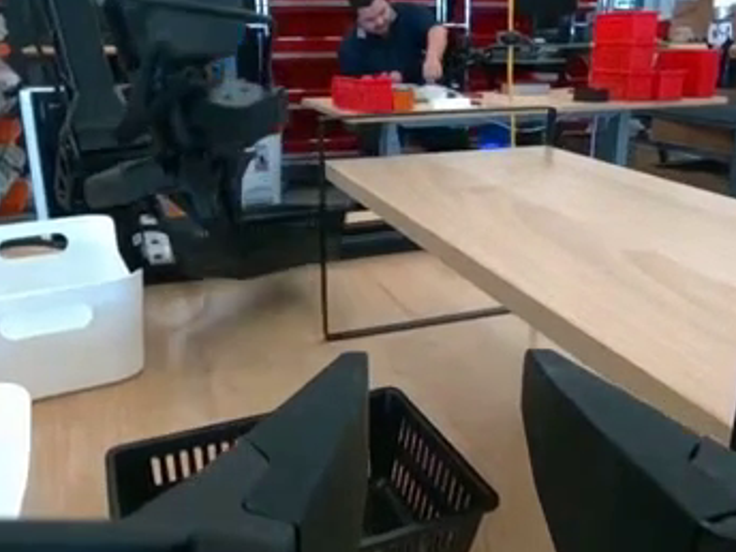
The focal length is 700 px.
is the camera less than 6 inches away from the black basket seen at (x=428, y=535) no
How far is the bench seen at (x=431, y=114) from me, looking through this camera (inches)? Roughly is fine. 109 inches
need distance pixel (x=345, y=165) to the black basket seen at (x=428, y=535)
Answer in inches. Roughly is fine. 11 inches
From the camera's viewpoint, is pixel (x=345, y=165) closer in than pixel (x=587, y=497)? no
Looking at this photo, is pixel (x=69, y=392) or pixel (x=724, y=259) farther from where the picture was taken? pixel (x=69, y=392)
